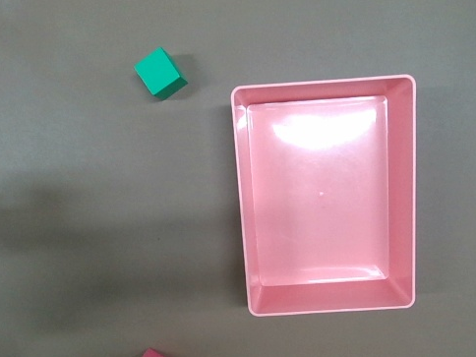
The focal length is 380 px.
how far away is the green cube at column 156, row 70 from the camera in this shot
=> 53.7 centimetres.
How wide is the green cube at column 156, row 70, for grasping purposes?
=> 5.1 centimetres.
